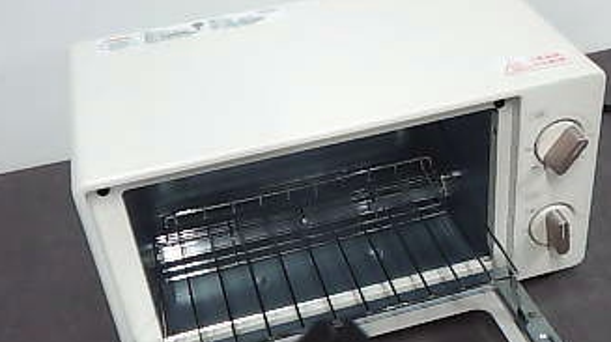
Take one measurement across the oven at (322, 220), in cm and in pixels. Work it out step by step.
Actual size ~ 37.1 cm
Opposite edges: (82, 229), (592, 212)
Size in the image = sqrt((592 - 82)**2 + (229 - 212)**2) = 510 px
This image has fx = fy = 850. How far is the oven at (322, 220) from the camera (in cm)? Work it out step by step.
Distance = focal length * actual size / size in the image = 850 * 37.1 / 510 = 61.8 cm
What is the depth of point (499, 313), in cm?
63.0
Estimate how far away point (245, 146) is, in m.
0.536
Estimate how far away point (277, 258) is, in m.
0.708
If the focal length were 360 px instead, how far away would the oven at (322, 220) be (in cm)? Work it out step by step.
Distance = focal length * actual size / size in the image = 360 * 37.1 / 510 = 26.2 cm
